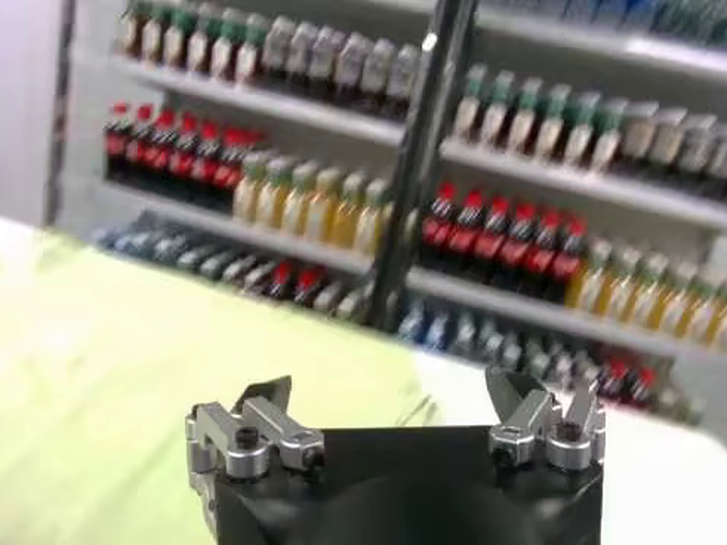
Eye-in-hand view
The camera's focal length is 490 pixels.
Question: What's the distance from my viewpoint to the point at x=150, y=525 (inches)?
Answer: 10.1 inches

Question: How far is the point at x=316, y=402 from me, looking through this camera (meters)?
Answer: 0.375 meters

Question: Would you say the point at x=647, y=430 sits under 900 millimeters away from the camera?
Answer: yes

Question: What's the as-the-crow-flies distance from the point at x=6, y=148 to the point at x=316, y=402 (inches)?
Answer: 100.6 inches

